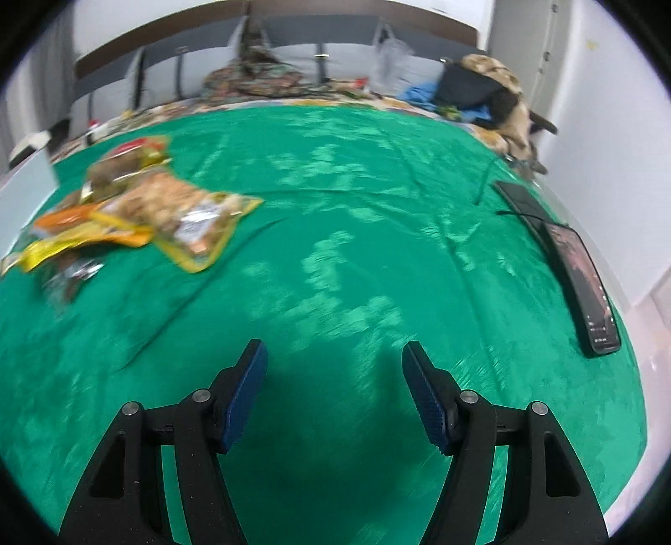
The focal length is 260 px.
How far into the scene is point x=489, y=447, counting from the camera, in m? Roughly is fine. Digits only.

0.05

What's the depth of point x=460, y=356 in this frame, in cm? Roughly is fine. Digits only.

14

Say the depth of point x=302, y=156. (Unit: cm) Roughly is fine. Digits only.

28

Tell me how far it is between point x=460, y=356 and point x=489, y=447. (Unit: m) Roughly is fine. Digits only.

0.10

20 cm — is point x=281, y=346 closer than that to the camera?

Yes

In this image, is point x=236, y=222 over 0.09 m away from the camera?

Yes

